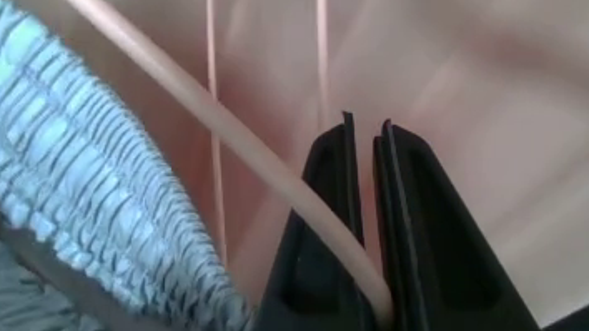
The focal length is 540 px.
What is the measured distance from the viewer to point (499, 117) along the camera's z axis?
453mm

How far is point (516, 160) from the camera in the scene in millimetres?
486

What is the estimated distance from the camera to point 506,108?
44.4cm

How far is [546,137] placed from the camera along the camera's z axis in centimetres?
45.5

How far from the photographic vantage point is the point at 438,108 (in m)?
0.468

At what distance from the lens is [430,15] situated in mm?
401

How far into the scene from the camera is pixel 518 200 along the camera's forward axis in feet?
1.718

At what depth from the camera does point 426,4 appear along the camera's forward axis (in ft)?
1.296
